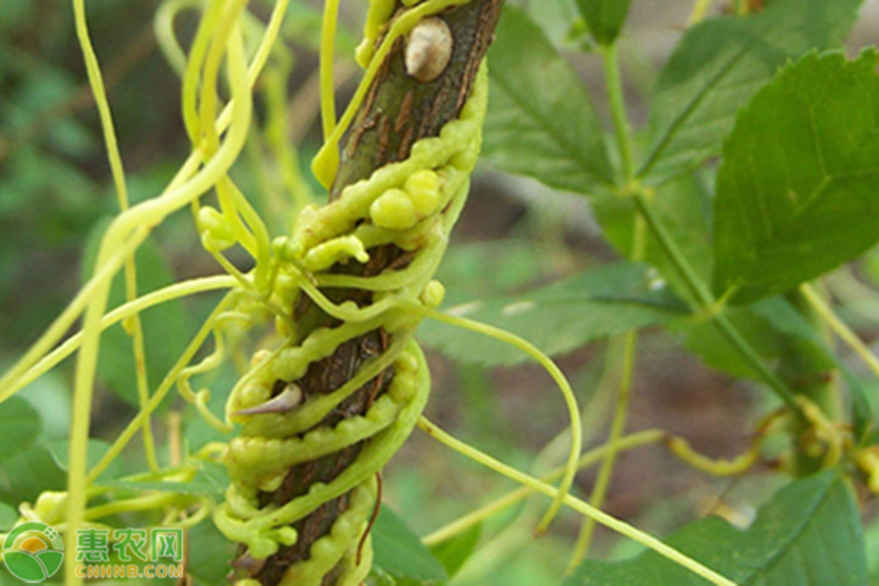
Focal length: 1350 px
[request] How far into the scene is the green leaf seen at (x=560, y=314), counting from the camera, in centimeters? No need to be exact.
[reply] around 22 centimeters
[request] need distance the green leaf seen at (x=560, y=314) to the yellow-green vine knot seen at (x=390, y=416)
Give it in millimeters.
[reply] around 61 millimeters
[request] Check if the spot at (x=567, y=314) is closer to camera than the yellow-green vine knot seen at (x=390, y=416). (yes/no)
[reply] no
